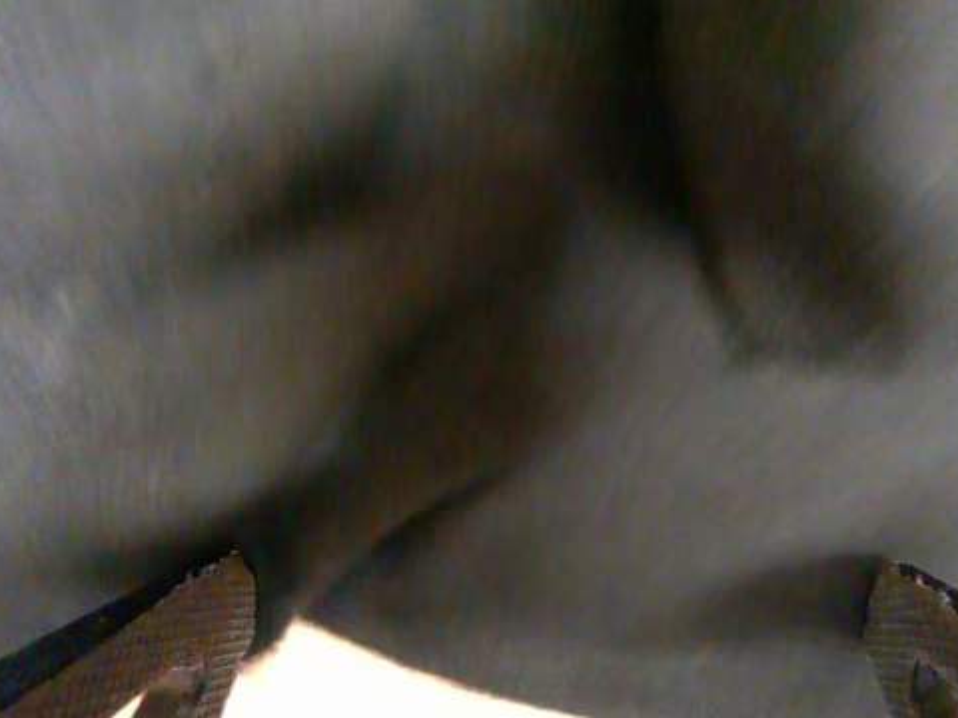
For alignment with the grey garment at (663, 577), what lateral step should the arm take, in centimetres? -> right 1.7 centimetres
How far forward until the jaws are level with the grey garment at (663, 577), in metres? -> 0.007 metres
